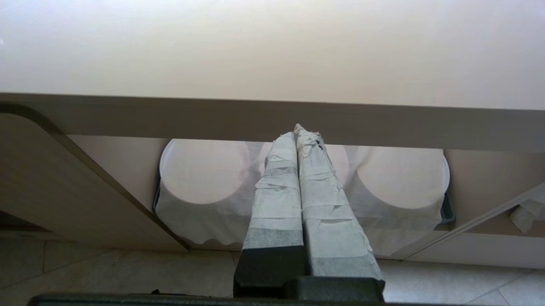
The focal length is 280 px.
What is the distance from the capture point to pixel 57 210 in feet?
2.295

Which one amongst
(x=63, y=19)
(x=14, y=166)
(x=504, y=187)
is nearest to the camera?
(x=63, y=19)

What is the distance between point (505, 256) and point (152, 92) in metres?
1.188

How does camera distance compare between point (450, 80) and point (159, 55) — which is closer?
point (450, 80)

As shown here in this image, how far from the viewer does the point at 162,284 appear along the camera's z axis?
103.4 cm

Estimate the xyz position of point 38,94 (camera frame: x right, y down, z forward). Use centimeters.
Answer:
(-27.4, -7.2, 31.3)

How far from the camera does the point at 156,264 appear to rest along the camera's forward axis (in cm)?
107.7

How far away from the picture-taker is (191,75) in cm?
32.4

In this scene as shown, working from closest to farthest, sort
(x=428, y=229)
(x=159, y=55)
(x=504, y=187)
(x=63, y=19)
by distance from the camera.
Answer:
(x=159, y=55) → (x=63, y=19) → (x=504, y=187) → (x=428, y=229)

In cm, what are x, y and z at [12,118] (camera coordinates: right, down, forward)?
(-34.6, -4.9, 35.6)

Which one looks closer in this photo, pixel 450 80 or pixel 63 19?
pixel 450 80

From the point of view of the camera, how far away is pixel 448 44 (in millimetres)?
339

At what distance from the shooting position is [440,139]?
358 millimetres

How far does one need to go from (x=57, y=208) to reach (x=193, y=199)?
349 millimetres

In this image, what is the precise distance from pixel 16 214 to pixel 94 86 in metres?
0.715

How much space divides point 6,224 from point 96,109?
3.921 feet

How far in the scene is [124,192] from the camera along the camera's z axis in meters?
0.588

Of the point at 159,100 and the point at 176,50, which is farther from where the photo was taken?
the point at 176,50

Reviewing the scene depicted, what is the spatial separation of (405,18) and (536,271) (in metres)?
1.243

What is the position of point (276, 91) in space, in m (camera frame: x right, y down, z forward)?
(0.004, -0.073, 0.310)

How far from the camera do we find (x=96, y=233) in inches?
34.89

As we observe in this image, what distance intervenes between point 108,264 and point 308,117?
44.65 inches

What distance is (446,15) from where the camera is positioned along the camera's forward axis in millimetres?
362
